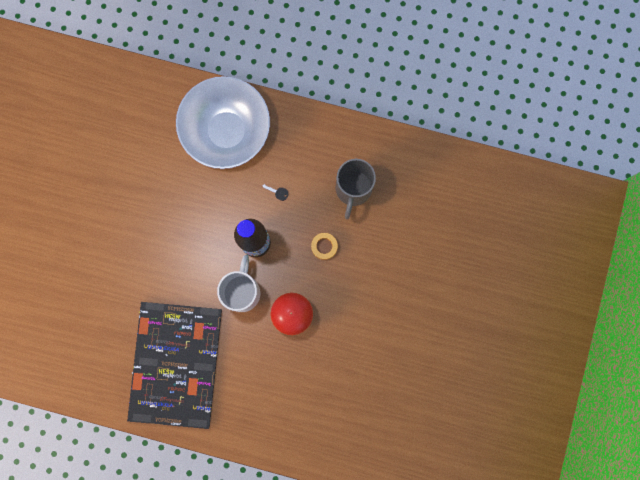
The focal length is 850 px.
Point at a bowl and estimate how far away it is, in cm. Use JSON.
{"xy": [222, 122], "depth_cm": 173.4}
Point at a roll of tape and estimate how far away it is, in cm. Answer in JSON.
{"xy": [319, 238], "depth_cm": 169.3}
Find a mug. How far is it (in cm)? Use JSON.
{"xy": [239, 289], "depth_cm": 169.7}
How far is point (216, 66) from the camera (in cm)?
262.6
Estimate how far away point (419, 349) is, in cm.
168.8
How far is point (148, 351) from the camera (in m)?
1.675
